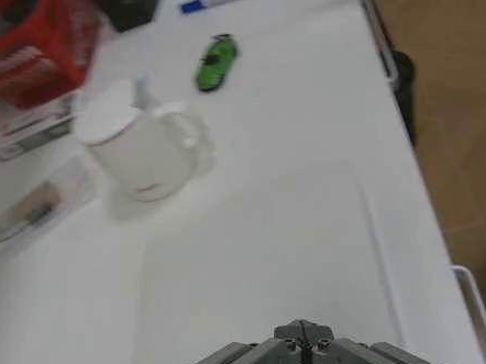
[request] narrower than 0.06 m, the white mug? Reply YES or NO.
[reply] NO
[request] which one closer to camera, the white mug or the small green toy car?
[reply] white mug
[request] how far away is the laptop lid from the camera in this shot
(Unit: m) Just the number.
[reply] 0.372
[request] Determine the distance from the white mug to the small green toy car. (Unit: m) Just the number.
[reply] 0.197
